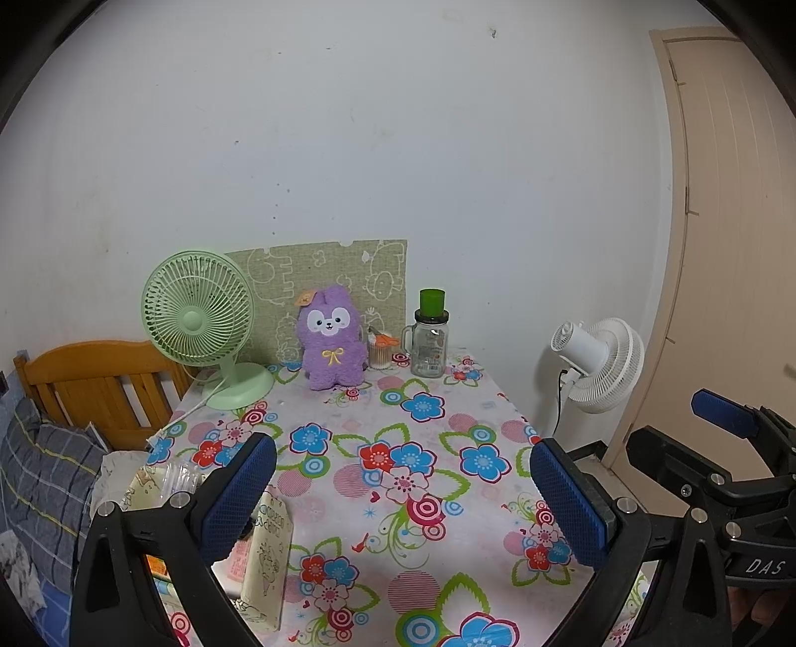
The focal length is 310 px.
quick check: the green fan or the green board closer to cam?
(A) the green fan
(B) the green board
A
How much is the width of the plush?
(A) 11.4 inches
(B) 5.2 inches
B
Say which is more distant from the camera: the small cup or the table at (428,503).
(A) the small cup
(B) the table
A
